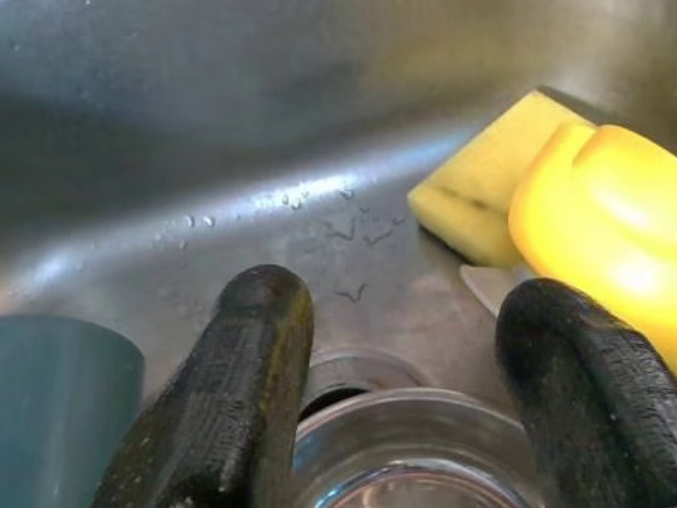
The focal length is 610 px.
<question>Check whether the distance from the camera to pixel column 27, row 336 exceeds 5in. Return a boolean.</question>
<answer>true</answer>
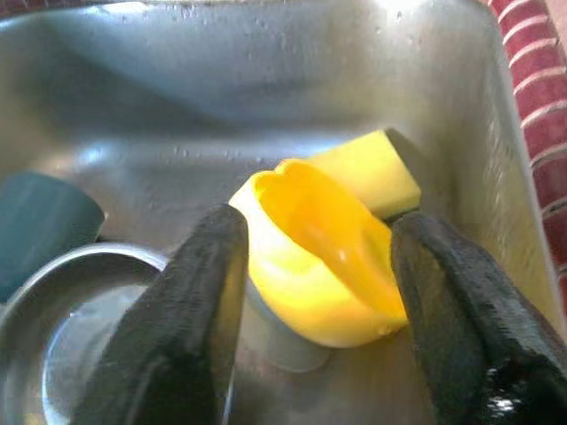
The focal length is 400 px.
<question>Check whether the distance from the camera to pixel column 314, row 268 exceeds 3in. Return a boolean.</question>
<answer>true</answer>
